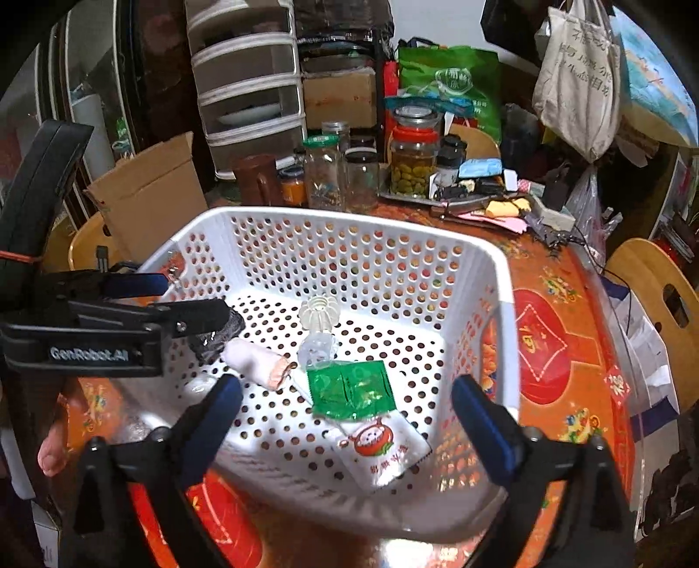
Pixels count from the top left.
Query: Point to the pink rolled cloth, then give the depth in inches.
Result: column 258, row 362, 9 inches
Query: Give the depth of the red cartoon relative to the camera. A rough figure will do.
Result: I'd estimate 8 inches.
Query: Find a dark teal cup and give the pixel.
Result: I can't see the dark teal cup here.
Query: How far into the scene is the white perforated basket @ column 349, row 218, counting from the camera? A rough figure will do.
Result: Estimated at 9 inches.
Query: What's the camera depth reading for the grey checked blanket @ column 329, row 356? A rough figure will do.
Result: I can't see the grey checked blanket here.
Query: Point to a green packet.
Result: column 349, row 386
